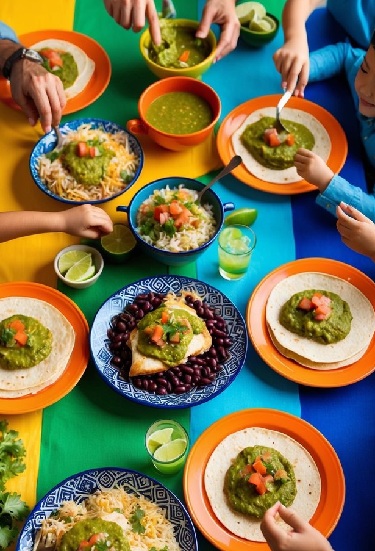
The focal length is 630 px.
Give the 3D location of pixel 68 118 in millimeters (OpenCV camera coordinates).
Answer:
(-567, -750, 2963)

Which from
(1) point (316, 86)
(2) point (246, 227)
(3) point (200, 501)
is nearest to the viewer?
(3) point (200, 501)

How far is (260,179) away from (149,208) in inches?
21.0

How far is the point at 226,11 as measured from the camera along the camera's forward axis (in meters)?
3.07

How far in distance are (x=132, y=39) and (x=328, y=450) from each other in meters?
2.24

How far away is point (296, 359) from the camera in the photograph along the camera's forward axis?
2.35 m

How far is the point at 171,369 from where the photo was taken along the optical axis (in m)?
2.26

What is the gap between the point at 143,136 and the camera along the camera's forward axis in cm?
292

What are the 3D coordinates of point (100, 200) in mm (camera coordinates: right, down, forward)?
(-365, -316, 2632)

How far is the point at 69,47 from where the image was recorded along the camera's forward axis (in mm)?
3095

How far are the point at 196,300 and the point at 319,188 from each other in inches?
29.4

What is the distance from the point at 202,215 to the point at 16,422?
3.54 ft

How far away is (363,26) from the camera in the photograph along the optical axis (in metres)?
3.16

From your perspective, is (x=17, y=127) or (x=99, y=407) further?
(x=17, y=127)

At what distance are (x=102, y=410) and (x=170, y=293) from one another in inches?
20.1

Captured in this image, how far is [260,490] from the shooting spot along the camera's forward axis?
2040mm

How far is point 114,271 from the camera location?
258 cm

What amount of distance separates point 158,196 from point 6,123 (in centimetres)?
90

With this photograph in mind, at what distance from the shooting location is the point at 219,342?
2310 millimetres

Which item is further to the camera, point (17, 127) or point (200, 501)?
point (17, 127)

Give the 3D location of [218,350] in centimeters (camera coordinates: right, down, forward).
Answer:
(11, 27, 230)

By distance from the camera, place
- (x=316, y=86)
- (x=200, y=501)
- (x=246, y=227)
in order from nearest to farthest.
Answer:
1. (x=200, y=501)
2. (x=246, y=227)
3. (x=316, y=86)

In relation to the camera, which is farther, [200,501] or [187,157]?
[187,157]
